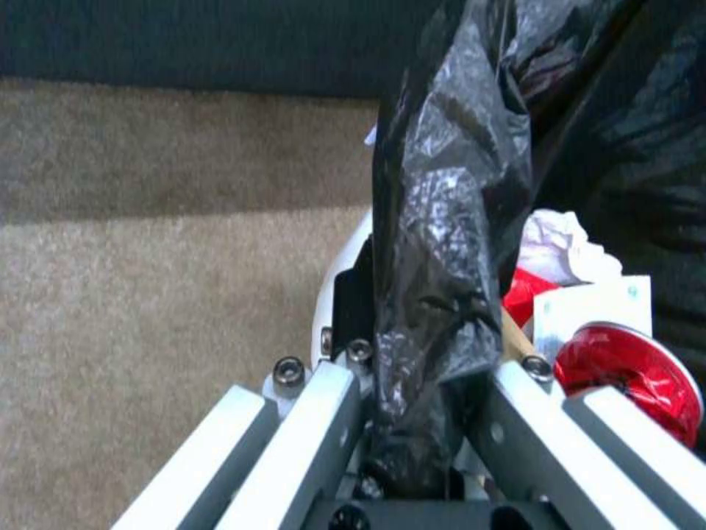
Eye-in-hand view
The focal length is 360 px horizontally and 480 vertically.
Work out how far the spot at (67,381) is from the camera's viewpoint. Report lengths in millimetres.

That's 338 mm.

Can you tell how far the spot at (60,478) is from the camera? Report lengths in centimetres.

It's about 31.8 cm away.

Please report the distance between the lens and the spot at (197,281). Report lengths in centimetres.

Depth: 40.0 cm.

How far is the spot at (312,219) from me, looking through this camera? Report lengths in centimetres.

46.7 cm, roughly.

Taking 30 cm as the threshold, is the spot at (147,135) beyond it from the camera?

Yes.

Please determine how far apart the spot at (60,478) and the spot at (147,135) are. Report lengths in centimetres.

Looks like 27.9 cm.

